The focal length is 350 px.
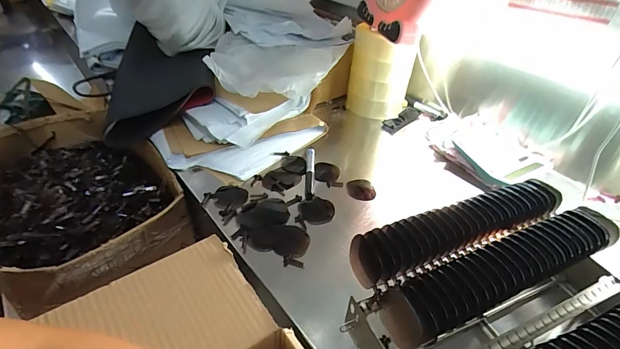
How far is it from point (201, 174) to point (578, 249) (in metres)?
0.550

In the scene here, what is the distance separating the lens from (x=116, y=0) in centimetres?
89.4

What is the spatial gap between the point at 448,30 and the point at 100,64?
87.0 cm

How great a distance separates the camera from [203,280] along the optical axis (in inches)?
15.85

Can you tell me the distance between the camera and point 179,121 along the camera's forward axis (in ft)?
2.284

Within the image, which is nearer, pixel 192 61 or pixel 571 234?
pixel 571 234

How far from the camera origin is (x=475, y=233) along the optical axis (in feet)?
1.299

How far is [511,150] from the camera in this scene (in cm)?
68.5

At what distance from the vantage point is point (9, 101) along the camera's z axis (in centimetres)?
87.1

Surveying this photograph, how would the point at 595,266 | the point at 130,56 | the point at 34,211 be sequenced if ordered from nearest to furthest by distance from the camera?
the point at 595,266 < the point at 34,211 < the point at 130,56

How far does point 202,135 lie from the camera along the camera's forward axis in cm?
65.4

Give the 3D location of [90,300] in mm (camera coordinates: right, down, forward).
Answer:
(-235, 135, 375)

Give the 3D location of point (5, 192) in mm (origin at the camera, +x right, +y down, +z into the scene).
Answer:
(-539, 33, 619)

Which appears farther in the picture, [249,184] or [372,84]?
[372,84]

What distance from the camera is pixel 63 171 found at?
2.165 ft

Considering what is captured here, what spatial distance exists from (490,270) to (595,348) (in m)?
0.099

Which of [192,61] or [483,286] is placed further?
[192,61]

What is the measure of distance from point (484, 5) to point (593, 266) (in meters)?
0.556

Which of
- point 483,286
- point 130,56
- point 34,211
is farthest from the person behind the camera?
point 130,56

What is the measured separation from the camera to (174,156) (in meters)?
0.619

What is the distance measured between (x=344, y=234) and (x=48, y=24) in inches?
78.90

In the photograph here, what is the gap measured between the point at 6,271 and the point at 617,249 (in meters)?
0.847

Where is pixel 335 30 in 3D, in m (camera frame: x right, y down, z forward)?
(0.064, -0.362, 0.880)
